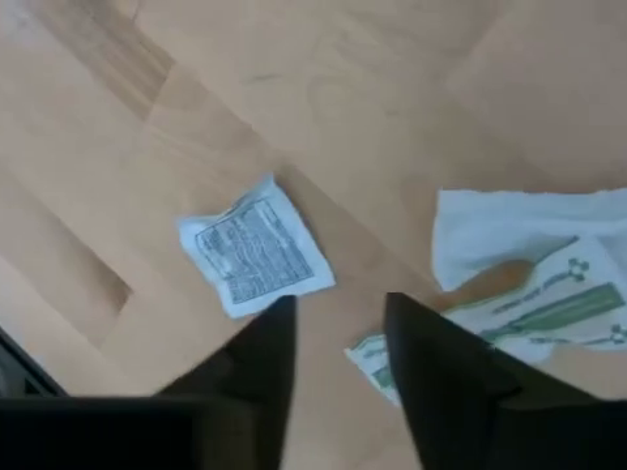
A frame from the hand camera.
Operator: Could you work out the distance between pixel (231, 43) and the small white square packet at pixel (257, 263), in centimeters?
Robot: Around 7.5 cm
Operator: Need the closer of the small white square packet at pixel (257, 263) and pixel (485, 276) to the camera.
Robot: Pixel (485, 276)
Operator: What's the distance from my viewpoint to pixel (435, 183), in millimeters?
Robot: Around 127 mm
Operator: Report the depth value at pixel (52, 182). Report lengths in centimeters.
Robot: Around 18.0 cm
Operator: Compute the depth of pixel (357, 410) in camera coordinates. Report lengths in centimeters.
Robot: Around 16.1 cm
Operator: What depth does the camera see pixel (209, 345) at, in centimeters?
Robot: Around 17.7 cm
